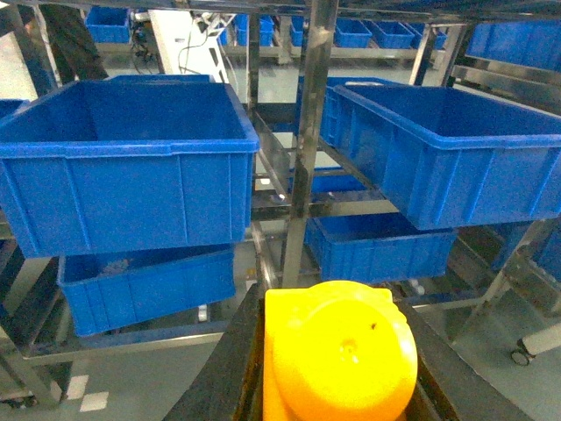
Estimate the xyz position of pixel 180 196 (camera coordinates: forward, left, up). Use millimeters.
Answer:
(498, 151, 31)

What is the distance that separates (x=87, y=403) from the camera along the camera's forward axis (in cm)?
102.4

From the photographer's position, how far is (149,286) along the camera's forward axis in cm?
89.9

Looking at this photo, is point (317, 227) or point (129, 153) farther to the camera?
point (317, 227)

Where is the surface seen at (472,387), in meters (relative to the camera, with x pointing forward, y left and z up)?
(0.063, -0.033, -0.030)

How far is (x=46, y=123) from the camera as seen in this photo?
0.610 meters

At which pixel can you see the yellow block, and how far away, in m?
(337, 355), 0.065 m

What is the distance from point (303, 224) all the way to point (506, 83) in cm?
86.4

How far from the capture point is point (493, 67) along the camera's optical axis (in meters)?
1.199

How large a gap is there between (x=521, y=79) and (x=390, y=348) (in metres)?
1.329

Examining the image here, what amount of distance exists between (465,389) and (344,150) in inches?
36.01

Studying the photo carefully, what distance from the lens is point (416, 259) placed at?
1.110 m

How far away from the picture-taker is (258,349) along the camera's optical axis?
76 millimetres

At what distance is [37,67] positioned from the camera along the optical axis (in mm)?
1094

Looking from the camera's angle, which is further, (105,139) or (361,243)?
(361,243)

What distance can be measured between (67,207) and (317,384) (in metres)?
0.507

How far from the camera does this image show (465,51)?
4.213 feet

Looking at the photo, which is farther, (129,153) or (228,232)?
(228,232)
